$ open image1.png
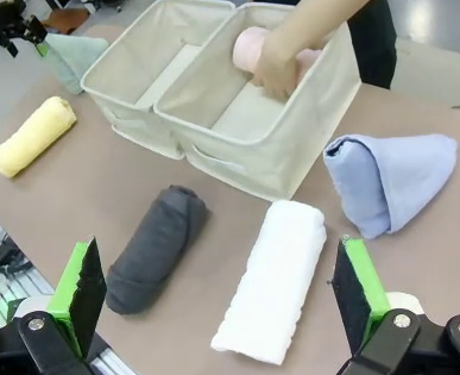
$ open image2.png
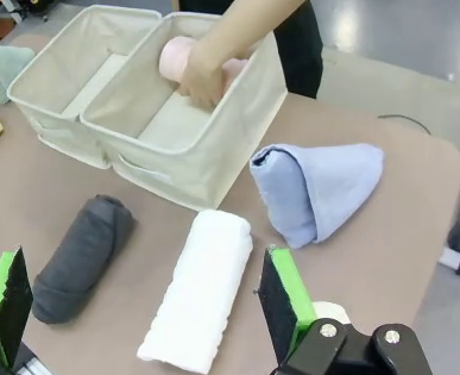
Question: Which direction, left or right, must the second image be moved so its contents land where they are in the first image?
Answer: right

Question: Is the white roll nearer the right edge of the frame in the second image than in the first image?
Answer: no

